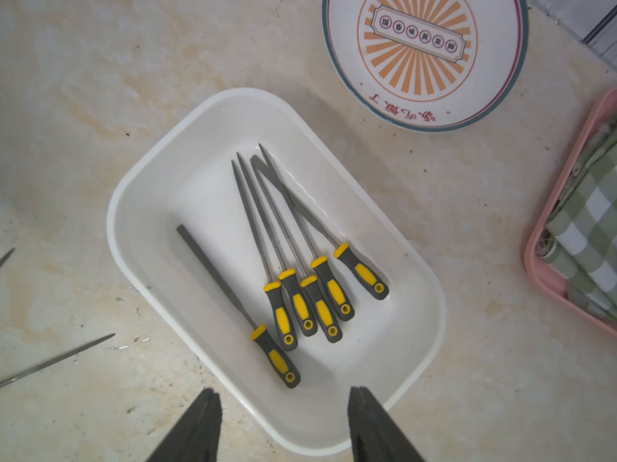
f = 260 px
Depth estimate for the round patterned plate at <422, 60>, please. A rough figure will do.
271 millimetres
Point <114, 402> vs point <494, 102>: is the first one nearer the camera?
yes
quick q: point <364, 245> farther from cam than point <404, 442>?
yes
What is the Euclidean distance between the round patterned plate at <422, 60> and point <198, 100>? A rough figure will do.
222 millimetres
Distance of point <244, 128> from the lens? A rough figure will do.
227 millimetres
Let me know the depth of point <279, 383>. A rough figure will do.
234 millimetres
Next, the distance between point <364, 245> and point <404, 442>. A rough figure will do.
188 millimetres
